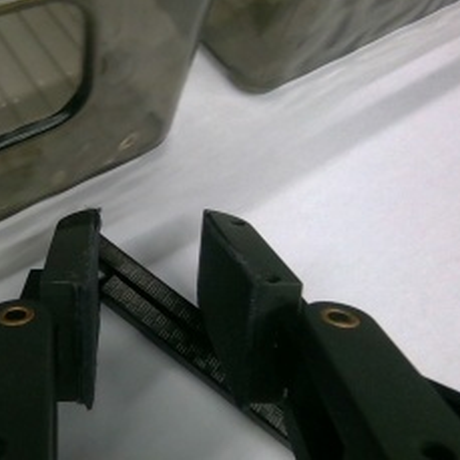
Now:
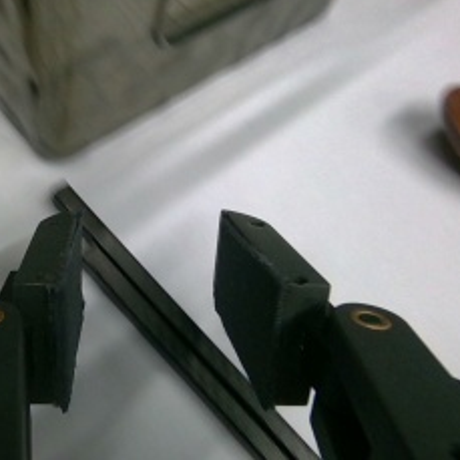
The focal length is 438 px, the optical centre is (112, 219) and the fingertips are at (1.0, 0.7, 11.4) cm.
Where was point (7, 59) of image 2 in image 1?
out of view
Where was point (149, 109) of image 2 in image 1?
[339, 57]
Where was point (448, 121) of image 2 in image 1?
out of view
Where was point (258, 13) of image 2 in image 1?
out of view
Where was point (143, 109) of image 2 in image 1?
[336, 55]
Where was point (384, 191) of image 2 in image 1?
out of view
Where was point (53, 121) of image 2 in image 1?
[267, 49]
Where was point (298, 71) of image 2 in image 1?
out of view
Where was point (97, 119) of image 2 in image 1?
[302, 53]
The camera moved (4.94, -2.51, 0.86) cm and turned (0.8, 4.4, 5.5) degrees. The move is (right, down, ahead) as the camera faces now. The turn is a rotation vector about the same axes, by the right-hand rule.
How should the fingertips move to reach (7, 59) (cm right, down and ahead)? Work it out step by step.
Same point in image 1: out of view, so can't triangulate
Depth ~ 11.9 cm
Right of the camera = (x - centre x) * depth / focal length = (7 - 112) * 11.9 / 438 = -2.9 cm
Down from the camera = (y - centre y) * depth / focal length = (59 - 219) * 11.9 / 438 = -4.3 cm
Offset = (right, down, depth) - fingertips = (-2.9, -4.3, 11.9) - (1.0, 0.7, 11.4) = (-3.9, -5.0, 0.5) cm
Between the fingers? no
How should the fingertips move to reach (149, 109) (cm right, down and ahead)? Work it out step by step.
Same point in image 1: (339, 57)
Lens distortion: small
Without the rotation = (339, 57) rotated by (-0.8, -4.4, -5.5) degrees = (282, 51)
Parallax in x = 282 - 149 = 133 px
Pixels from centre = 282 - 112 = 170 px
Depth = (focal length * move right - pixels from centre * move ahead) / parallax = (438 * 4.94 - 170 * 0.86) / 133 = (2163.72 - 146.2) / 133 = 2017.52 / 133 = 15.2 cm
Right of the camera = (x - centre x) * depth / focal length = (149 - 112) * 15.2 / 438 = 1.3 cm
Down from the camera = (y - centre y) * depth / focal length = (109 - 219) * 15.2 / 438 = -3.8 cm
Offset = (right, down, depth) - fingertips = (1.3, -3.8, 15.2) - (1.0, 0.7, 11.4) = (0.3, -4.5, 3.8) cm
Between the fingers? no
